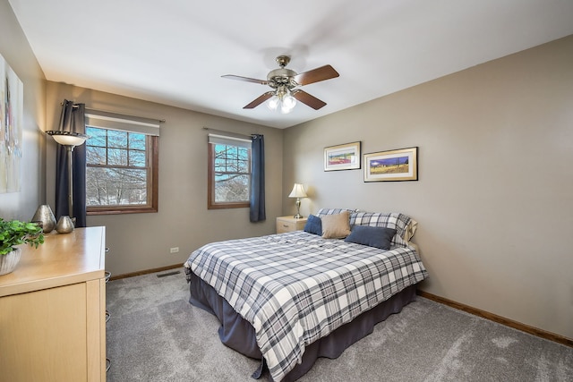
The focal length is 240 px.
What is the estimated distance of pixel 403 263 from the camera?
8.69ft

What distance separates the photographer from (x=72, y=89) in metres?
3.11

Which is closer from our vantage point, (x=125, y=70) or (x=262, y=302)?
(x=262, y=302)

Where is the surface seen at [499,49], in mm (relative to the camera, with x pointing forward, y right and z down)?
(2303, 2011, -1338)

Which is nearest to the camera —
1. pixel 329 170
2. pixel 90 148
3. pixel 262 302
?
pixel 262 302

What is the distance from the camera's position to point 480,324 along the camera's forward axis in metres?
2.40

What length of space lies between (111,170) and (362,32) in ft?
11.7

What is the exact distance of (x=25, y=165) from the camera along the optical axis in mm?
2104

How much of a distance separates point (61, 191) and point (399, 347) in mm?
3980

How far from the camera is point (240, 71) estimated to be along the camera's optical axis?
8.75 feet

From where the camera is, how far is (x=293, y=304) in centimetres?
167

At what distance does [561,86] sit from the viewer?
2.13 meters

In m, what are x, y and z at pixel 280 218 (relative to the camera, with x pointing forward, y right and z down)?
(4.53, -0.11, 0.52)

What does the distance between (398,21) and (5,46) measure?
2784 mm

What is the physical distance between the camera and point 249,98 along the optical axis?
3.48 meters

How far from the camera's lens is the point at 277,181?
5.14 metres

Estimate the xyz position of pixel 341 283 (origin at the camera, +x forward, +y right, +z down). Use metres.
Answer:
(2.00, 0.45, 0.76)

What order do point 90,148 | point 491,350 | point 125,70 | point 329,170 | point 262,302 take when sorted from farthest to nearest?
1. point 329,170
2. point 90,148
3. point 125,70
4. point 491,350
5. point 262,302

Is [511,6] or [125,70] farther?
[125,70]

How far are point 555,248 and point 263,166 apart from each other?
398 centimetres

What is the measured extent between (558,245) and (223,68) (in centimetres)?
360

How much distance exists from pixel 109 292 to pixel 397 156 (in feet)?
13.3

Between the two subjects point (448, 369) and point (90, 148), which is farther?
point (90, 148)
